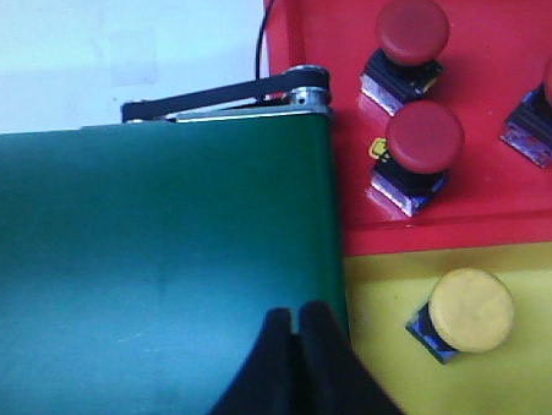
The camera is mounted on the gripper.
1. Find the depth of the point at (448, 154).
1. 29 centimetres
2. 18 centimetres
1.
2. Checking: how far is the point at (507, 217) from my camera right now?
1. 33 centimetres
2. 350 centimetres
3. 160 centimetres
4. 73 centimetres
1.
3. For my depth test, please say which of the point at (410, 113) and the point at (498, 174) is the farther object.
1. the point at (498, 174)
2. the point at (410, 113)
1.
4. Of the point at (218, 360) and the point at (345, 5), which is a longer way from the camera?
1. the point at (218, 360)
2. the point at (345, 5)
2.
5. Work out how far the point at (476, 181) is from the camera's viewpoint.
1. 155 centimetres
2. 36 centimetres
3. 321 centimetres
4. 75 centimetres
2.
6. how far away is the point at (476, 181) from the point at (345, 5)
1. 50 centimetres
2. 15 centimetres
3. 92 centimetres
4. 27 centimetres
2.
